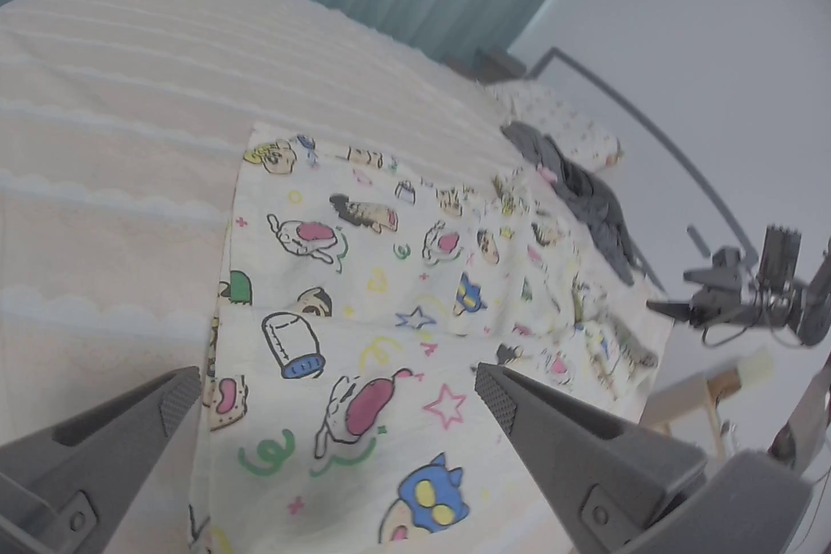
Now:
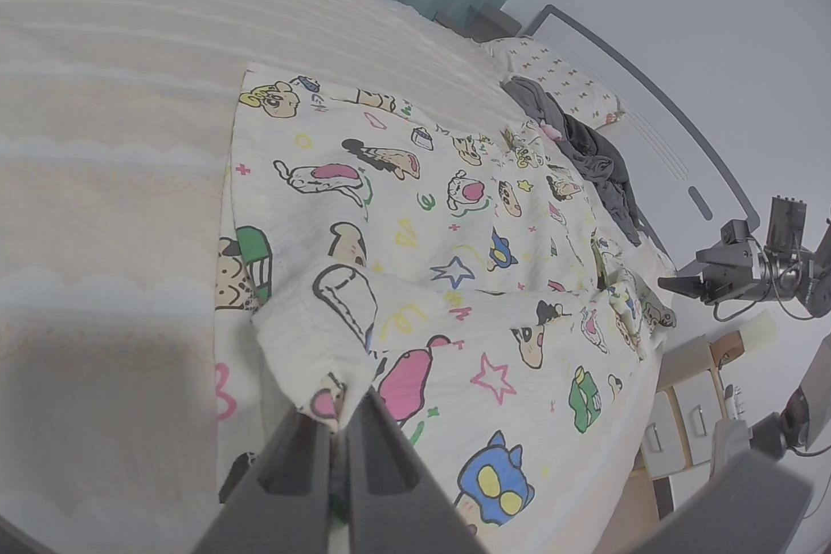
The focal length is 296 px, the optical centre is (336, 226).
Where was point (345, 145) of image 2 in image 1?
[332, 200]
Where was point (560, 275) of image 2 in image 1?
[531, 318]
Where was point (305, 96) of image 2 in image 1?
[301, 153]
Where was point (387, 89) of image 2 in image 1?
[380, 144]
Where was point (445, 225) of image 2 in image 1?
[416, 274]
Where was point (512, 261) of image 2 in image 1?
[481, 306]
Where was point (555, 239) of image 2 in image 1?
[532, 284]
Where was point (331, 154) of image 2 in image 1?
[318, 209]
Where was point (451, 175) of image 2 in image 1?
[429, 226]
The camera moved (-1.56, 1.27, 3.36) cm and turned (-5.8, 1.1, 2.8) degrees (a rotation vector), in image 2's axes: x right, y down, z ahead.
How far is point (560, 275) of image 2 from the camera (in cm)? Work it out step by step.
Match in image 1: (531, 318)
Lens distortion: too large to triangulate
Depth: about 24.1 cm
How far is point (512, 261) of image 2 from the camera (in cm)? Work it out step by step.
Match in image 1: (481, 306)
Lens distortion: too large to triangulate
Depth: about 21.7 cm
